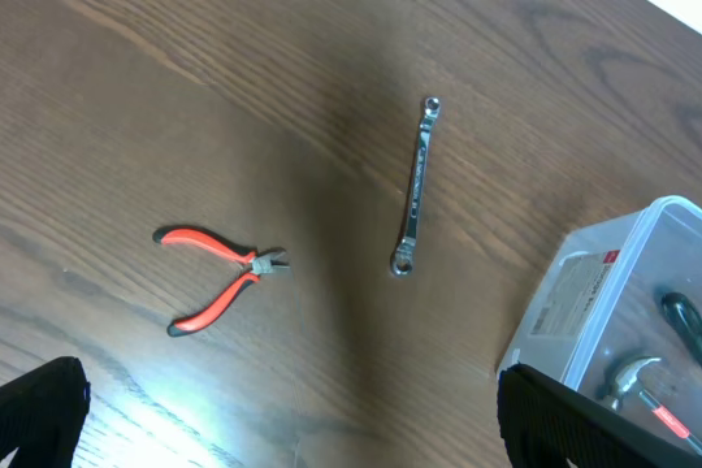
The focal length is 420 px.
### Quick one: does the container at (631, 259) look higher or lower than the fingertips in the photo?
higher

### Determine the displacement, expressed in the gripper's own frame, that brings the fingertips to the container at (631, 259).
right: 0.233 m, down: 0.070 m, forward: 0.181 m

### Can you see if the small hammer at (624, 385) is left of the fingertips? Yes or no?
no

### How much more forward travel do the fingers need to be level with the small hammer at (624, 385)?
0.202 m

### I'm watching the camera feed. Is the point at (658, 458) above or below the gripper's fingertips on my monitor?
below

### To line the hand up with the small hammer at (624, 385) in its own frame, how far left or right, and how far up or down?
right: 0.291 m, down: 0.209 m

